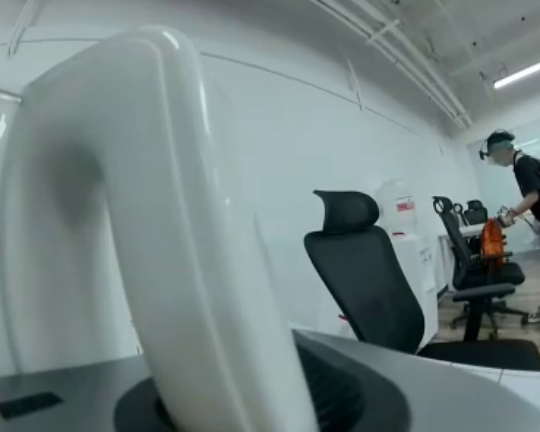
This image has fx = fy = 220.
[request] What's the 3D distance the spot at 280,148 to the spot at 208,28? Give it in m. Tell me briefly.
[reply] Somewhere around 1.0 metres.
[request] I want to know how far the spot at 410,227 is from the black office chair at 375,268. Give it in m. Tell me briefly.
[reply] Estimated: 1.1 metres.
